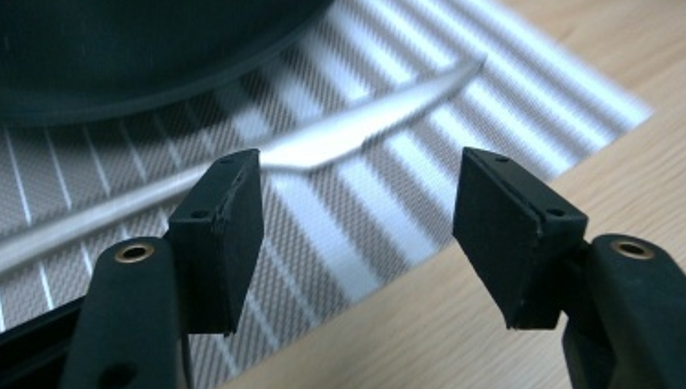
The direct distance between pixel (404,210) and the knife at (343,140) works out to 36 mm.
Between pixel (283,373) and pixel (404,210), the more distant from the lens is pixel (404,210).
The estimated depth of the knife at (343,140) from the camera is 150 mm.
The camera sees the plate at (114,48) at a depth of 171 mm.
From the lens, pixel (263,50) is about 140 mm away.
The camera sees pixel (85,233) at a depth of 123 mm.
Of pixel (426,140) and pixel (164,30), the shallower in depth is pixel (426,140).
